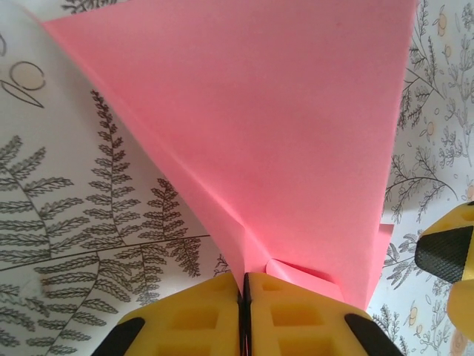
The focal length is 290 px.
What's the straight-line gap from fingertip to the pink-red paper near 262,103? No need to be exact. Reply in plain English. Distance from the claw tips to the pink-red paper near 262,103 is estimated at 6 centimetres.
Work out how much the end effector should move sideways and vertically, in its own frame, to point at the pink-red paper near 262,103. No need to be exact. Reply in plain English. The in-plane displacement from the gripper axis to the pink-red paper near 262,103 amounts to 1 centimetre to the right and 5 centimetres up.
